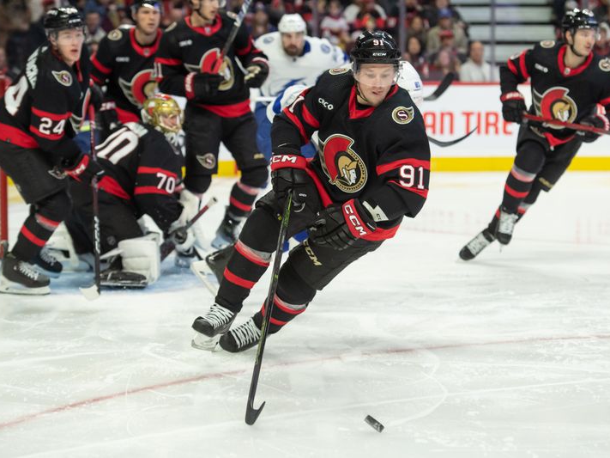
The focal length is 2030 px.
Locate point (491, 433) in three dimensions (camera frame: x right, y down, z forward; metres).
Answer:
(0.42, 0.46, 4.59)

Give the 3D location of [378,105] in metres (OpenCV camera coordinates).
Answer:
(0.19, -0.33, 5.35)

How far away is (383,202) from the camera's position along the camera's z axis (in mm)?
5148

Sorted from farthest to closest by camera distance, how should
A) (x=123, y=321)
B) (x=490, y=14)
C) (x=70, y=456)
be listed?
(x=490, y=14), (x=123, y=321), (x=70, y=456)

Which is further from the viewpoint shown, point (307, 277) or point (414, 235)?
point (414, 235)

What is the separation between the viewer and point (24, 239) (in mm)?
7496

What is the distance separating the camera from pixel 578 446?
4.42 m

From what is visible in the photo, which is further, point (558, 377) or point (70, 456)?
point (558, 377)

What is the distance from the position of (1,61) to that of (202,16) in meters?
5.34

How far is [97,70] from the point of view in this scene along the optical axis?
927 centimetres

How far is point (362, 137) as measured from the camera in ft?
17.6

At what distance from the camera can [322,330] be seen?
259 inches

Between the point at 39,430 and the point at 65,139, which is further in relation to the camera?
the point at 65,139

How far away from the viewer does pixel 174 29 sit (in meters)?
9.17

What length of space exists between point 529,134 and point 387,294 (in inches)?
62.7

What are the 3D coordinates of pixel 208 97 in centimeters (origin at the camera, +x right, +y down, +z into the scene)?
(-43, -58, 898)

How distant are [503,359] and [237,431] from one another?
57.8 inches

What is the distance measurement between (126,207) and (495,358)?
2.43 m

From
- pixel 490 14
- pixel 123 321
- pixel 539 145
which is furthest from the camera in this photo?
pixel 490 14

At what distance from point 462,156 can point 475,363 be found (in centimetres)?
1030

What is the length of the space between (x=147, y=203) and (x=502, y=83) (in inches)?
84.7

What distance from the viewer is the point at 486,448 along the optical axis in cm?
439

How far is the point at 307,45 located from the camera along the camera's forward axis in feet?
33.2
